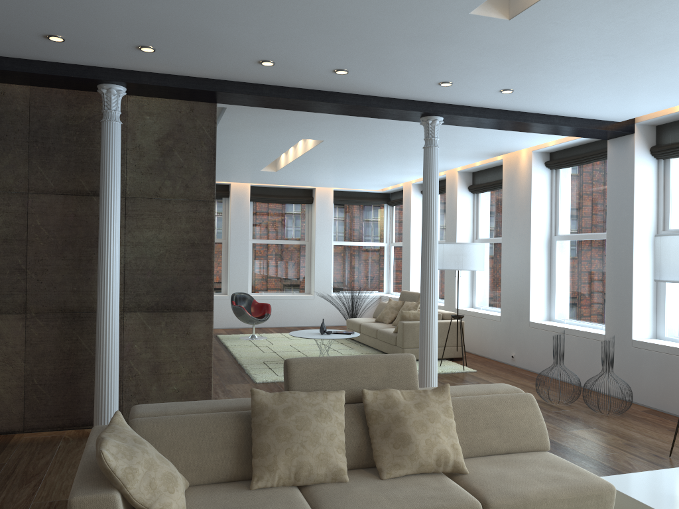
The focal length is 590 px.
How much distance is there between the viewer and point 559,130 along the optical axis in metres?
6.27

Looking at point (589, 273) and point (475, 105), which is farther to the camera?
point (589, 273)

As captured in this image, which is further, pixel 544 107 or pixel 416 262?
pixel 416 262

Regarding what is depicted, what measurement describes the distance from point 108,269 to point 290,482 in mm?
2744

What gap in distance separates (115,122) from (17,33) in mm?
1012

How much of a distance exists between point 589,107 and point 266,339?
6744mm

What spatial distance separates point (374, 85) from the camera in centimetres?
508

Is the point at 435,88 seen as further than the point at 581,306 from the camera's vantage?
No

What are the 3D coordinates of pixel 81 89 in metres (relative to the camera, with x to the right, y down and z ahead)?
(-2.19, -1.39, 4.98)

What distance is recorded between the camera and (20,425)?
4.90 meters

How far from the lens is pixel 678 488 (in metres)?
3.44

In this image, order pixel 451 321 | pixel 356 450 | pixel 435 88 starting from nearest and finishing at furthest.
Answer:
pixel 356 450, pixel 435 88, pixel 451 321

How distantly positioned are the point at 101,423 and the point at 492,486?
3.30m

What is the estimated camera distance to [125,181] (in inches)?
203

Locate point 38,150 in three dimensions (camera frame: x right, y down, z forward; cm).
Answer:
(-253, -88, 493)

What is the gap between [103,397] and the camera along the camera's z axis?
4802mm

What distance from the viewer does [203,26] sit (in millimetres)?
3817

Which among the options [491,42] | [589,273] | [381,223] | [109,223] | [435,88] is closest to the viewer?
[491,42]

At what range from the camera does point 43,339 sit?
4.95 m

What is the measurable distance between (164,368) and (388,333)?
439cm

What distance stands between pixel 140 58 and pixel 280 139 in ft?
10.2

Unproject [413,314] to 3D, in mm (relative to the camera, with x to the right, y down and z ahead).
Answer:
(1078, 875, 8576)

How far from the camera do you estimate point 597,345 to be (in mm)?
6805
